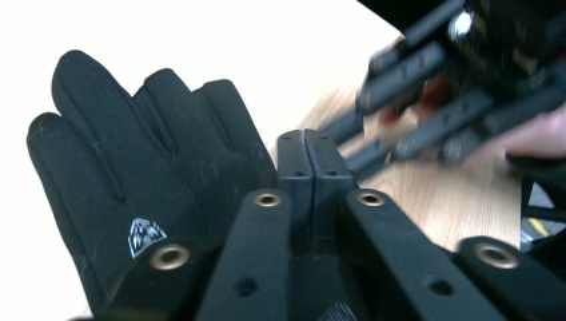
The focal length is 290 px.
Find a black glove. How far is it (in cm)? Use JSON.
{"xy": [152, 159], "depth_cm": 16.7}
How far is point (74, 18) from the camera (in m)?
0.196
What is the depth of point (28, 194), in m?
0.135
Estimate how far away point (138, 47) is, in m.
0.203
